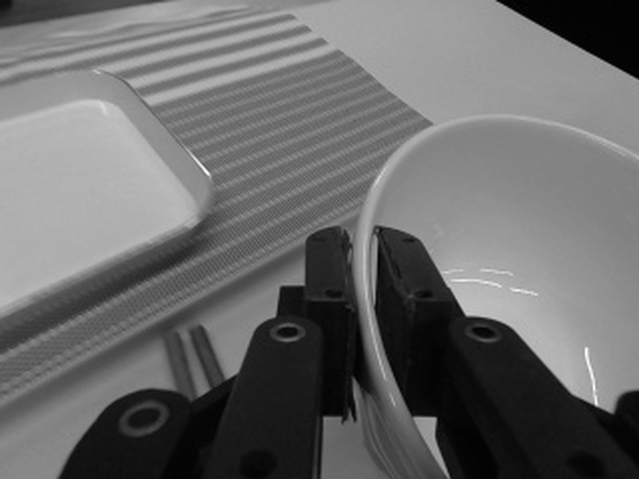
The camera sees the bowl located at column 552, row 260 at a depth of 16.0 centimetres.
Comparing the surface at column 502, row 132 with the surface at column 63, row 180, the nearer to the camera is the surface at column 502, row 132.
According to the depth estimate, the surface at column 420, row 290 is 7.6 centimetres from the camera.
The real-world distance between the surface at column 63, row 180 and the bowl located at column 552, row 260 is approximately 24.2 centimetres.
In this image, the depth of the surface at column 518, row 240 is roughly 16.2 centimetres.
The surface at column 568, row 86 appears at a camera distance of 38.8 centimetres.
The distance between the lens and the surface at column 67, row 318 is 18.7 centimetres.
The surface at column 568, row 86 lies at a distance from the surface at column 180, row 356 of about 39.6 centimetres.
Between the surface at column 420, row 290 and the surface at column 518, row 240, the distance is 10.3 centimetres.
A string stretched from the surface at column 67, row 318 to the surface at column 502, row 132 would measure 18.9 centimetres.
